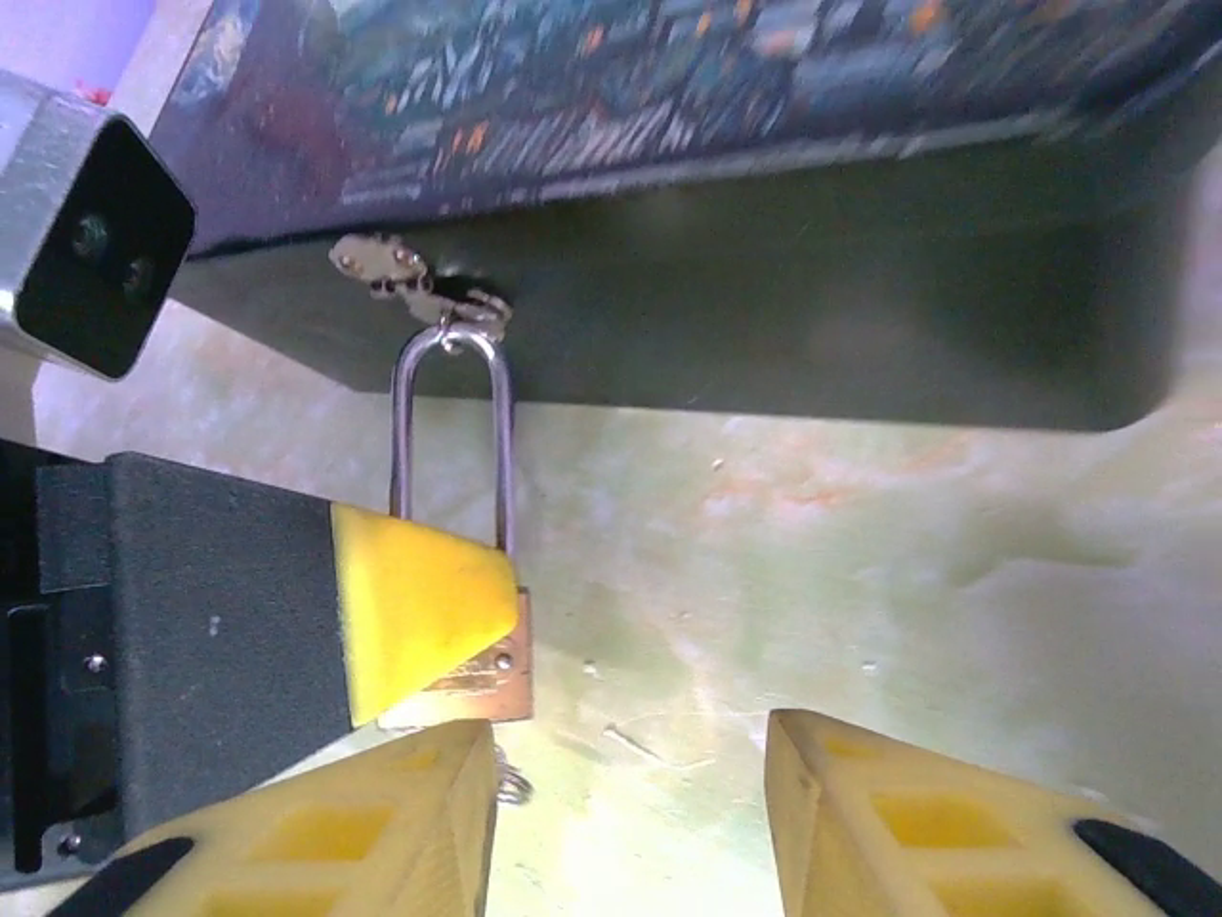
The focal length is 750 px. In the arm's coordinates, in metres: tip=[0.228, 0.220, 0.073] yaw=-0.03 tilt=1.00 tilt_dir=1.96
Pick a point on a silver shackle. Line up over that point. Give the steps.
Silver shackle: at (455, 339)
Where the gripper would land: (809, 769)
Gap right in the image ≈ -0.041 m
Gap up in the image ≈ 0.081 m
Image right, in the arm's axes = (cos(yaw), sin(yaw)) = (cos(-0.03), sin(-0.03)) = (1.000, -0.030)
Image up, in the arm's axes = (-sin(yaw), cos(yaw)) = (0.030, 1.000)
Move = gap right × image right + gap up × image up = -0.041 × (1.000, -0.030) + 0.081 × (0.030, 1.000) = (-0.039, 0.082) m
New position = tip + move = (0.228, 0.220) + (-0.039, 0.082) = (0.189, 0.302) m
Length of the move = √((-0.039)² + 0.082²) = 0.091 m
Already lined up (within 0.02 m)? 0.091 ≥ 0.02, so no
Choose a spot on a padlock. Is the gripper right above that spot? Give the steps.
Padlock: at (489, 686)
Where the gripper would land: (809, 769)
Gap right in the image ≈ -0.060 m
Gap up in the image ≈ 0.018 m
Image right, in the arm's axes = (cos(yaw), sin(yaw)) = (cos(-0.03), sin(-0.03)) = (1.000, -0.030)
Image up, in the arm's axes = (-sin(yaw), cos(yaw)) = (0.030, 1.000)
Move = gap right × image right + gap up × image up = -0.060 × (1.000, -0.030) + 0.018 × (0.030, 1.000) = (-0.059, 0.020) m
New position = tip + move = (0.228, 0.220) + (-0.059, 0.020) = (0.169, 0.240) m
Length of the move = √((-0.059)² + 0.020²) = 0.062 m
Lined up (within 0.02 m)? 0.062 ≥ 0.02, so no
